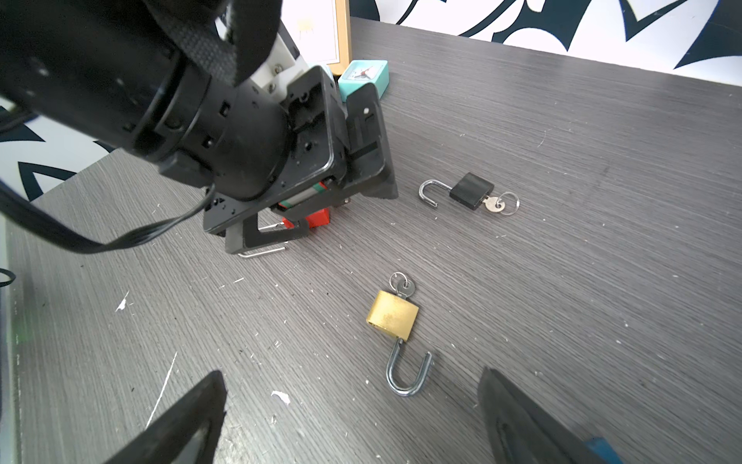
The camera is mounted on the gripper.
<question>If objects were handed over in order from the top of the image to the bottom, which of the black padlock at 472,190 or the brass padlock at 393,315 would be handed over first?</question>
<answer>the black padlock</answer>
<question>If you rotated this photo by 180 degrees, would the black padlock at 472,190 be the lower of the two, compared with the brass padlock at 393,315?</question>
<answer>yes</answer>
